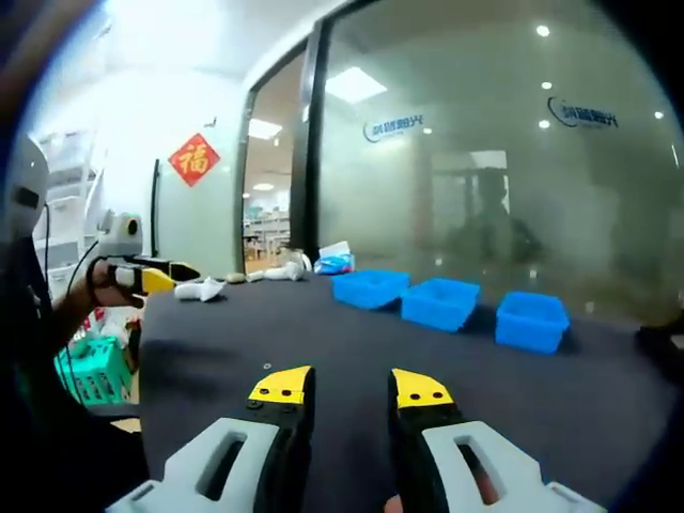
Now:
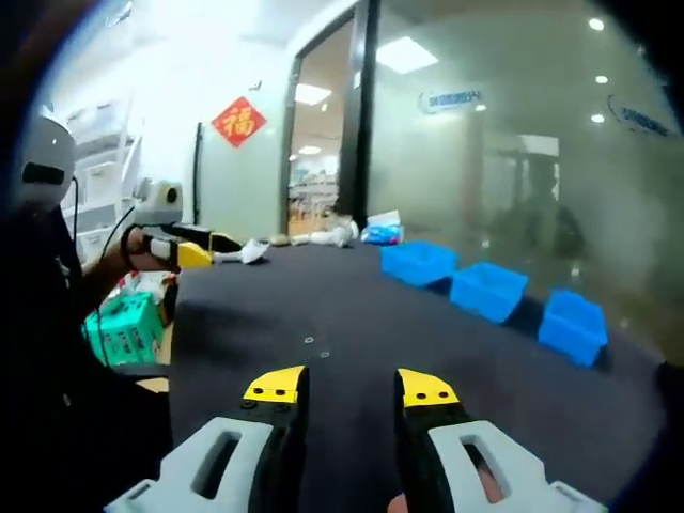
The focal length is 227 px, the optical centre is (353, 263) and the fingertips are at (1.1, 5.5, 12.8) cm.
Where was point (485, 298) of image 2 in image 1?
[438, 311]
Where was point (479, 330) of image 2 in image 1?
[435, 341]
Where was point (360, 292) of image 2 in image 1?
[315, 320]
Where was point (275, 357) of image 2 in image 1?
[240, 388]
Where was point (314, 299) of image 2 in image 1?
[271, 331]
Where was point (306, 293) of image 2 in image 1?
[263, 325]
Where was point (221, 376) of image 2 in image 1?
[193, 408]
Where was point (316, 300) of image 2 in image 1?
[273, 332]
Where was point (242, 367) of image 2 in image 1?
[211, 398]
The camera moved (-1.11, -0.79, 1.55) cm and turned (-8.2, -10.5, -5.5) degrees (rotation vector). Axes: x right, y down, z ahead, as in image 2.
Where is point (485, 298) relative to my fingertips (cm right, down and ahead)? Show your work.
In image 1: (438, 311)
Lens distortion: too large to triangulate
Estimated depth ≈ 31.1 cm
Right of the camera ≈ 20.9 cm
Down from the camera ≈ 5.6 cm
Offset = (right, down, depth) − fingertips = (20.9, 5.6, 31.1) − (1.1, 5.5, 12.8) = (19.8, 0.1, 18.3) cm
Between the fingers? no
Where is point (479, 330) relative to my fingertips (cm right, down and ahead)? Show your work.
In image 1: (435, 341)
Lens distortion: too large to triangulate
Estimated depth ≈ 28.2 cm
Right of the camera ≈ 18.3 cm
Down from the camera ≈ 9.8 cm
Offset = (right, down, depth) − fingertips = (18.3, 9.8, 28.2) − (1.1, 5.5, 12.8) = (17.2, 4.3, 15.4) cm
Between the fingers? no
